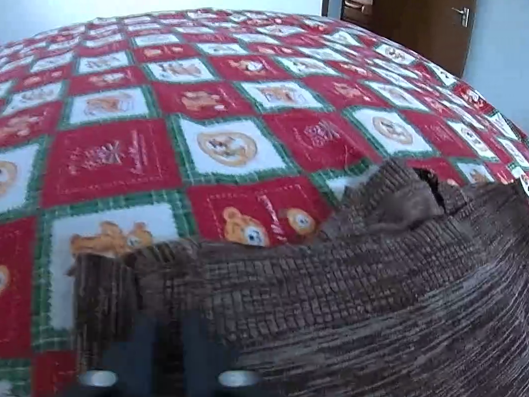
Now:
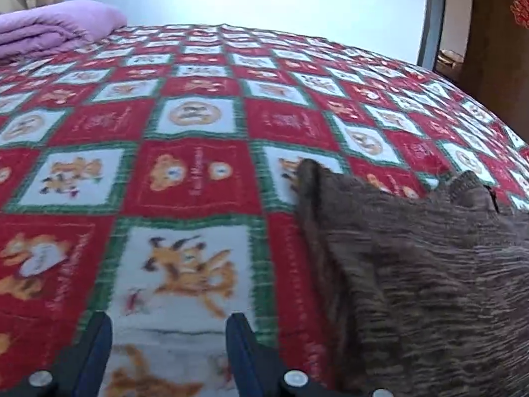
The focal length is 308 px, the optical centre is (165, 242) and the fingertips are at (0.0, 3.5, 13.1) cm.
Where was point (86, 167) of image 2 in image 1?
out of view
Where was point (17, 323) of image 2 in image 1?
out of view
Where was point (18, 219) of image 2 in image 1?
out of view
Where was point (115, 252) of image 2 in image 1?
out of view
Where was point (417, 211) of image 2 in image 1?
[312, 272]
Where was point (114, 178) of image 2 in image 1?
out of view
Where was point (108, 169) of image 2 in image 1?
out of view
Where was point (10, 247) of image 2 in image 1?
out of view
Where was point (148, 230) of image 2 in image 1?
out of view
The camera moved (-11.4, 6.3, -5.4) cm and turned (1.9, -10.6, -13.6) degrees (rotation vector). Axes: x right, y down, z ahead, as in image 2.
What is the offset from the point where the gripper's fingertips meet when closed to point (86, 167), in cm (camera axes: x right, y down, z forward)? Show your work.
In image 1: out of view, so can't triangulate
Estimated depth ≈ 24.4 cm
Right of the camera ≈ -6.6 cm
Down from the camera ≈ -6.2 cm
Offset = (right, down, depth) - fingertips = (-6.6, -6.2, 24.4) - (0.0, 3.5, 13.1) = (-6.6, -9.7, 11.3) cm
Would the fingertips close on that exact spot? no
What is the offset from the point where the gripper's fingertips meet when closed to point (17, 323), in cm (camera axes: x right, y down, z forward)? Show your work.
In image 1: out of view, so can't triangulate
Estimated depth ≈ 14.4 cm
Right of the camera ≈ -7.8 cm
Down from the camera ≈ 4.2 cm
Offset = (right, down, depth) - fingertips = (-7.8, 4.2, 14.4) - (0.0, 3.5, 13.1) = (-7.8, 0.7, 1.3) cm
Would the fingertips close on that exact spot? no
